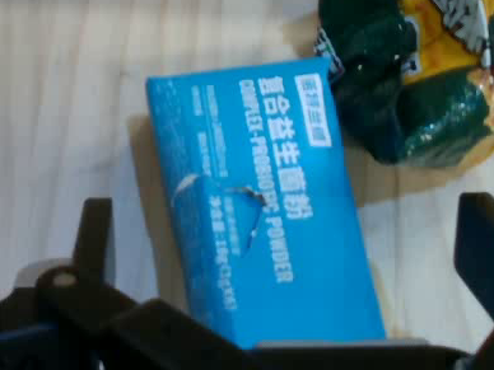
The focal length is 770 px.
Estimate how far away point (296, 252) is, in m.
0.202
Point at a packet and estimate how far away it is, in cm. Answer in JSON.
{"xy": [420, 61], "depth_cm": 22.3}
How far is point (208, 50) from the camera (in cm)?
27.2
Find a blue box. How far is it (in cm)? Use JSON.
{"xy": [268, 187], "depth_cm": 20.9}
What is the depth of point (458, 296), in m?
0.232
